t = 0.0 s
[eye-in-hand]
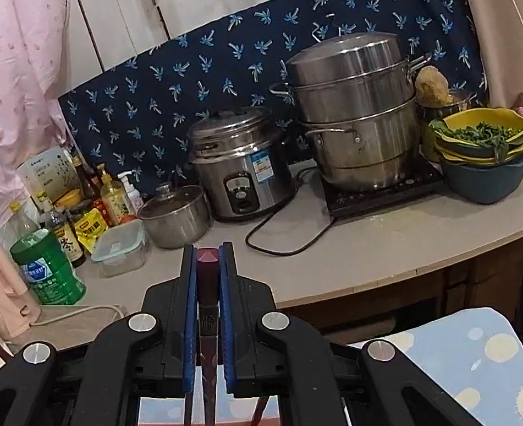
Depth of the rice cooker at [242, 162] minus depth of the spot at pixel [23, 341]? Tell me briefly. 0.244 m more distance.
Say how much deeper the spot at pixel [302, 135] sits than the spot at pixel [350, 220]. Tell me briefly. The spot at pixel [302, 135] sits 0.333 m further back.
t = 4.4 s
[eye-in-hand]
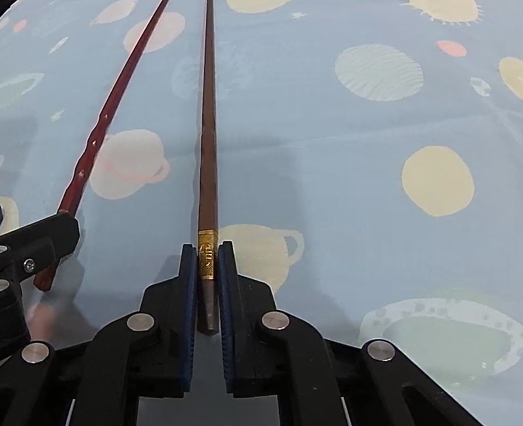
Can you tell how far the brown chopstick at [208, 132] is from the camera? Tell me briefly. The camera is 0.158 m from the brown chopstick at [208, 132].
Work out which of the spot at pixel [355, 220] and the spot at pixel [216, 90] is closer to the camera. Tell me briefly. The nearer one is the spot at pixel [355, 220].
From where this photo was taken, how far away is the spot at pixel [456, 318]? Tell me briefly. About 0.111 m.
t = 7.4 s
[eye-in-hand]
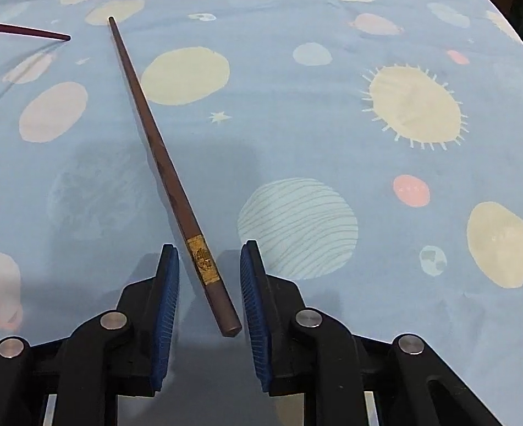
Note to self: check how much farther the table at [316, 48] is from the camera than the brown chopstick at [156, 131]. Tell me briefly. Something like 0.042 m.
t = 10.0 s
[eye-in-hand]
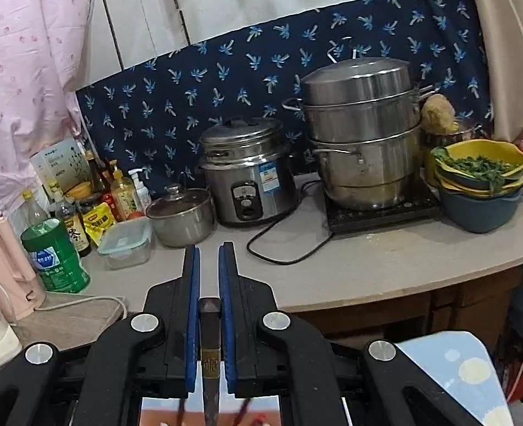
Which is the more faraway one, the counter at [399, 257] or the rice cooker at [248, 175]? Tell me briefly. The rice cooker lies farther out.
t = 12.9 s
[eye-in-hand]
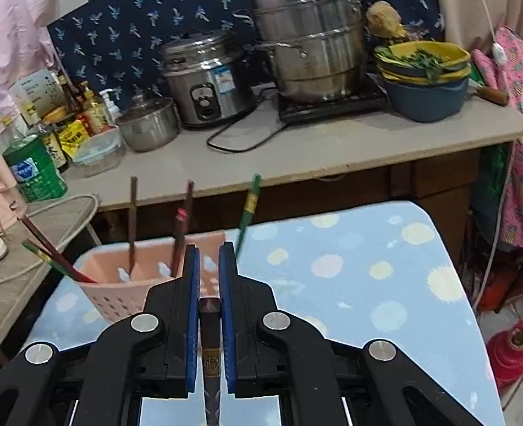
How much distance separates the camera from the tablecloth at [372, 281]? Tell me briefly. The camera is 0.452 m from the tablecloth at [372, 281].
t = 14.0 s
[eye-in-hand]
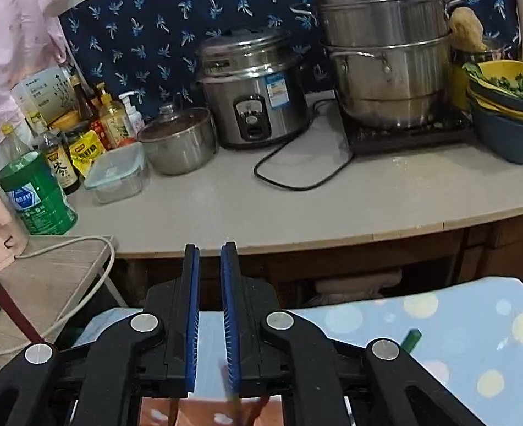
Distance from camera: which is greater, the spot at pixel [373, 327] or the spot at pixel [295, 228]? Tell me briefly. The spot at pixel [295, 228], I'd say.
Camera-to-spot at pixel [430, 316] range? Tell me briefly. Roughly 0.391 m.
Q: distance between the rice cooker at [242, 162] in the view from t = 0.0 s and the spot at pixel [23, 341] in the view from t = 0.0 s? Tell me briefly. 0.665 m or so.
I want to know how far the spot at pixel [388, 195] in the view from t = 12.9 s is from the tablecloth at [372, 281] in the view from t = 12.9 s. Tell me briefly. Roughly 0.447 m in a straight line.
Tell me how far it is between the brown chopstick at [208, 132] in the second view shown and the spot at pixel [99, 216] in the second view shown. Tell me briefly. Around 0.066 m, point to point.
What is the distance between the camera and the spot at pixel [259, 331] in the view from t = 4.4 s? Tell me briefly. Approximately 0.080 m.
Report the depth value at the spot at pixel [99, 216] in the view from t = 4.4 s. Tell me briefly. It's 0.147 m away.
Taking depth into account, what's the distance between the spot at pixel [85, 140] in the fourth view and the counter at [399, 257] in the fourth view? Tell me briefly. It comes to 1.170 m.
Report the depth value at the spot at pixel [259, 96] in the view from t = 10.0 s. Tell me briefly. That's 1.037 m.
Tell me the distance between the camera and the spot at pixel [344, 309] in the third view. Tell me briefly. The depth is 0.124 m.
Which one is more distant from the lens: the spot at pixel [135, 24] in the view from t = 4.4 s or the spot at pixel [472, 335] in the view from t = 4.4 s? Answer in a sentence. I'd go with the spot at pixel [135, 24] in the view from t = 4.4 s.
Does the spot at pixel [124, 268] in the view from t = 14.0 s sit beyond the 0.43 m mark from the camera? yep
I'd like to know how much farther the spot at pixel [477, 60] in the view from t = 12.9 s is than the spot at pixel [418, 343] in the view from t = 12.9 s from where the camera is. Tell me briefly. 0.502 m.
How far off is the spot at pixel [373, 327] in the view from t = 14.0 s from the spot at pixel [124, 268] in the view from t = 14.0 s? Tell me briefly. The distance is about 0.508 m.
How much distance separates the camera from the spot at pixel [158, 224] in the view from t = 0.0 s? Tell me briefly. It's about 0.841 m away.
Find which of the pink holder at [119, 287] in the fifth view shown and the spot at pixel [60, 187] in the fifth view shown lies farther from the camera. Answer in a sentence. That would be the spot at pixel [60, 187] in the fifth view shown.
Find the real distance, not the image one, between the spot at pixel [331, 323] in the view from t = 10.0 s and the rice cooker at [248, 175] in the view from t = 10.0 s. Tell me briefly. Looks like 0.412 m.
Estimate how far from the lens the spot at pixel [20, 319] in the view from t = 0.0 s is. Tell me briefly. Roughly 0.603 m.
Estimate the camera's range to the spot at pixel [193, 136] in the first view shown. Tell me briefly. Close to 0.835 m.
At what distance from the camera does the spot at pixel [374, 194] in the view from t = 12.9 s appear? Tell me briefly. Approximately 0.826 m.
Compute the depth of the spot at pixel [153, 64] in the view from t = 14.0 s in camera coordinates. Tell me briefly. Estimated at 0.991 m.
